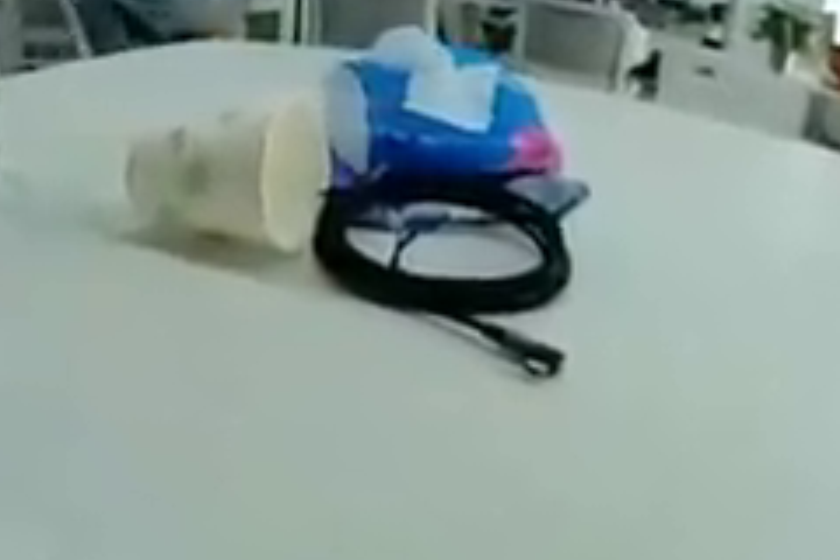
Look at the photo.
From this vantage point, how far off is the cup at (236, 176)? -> 32.4 cm.
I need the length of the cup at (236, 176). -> 9.9 cm.
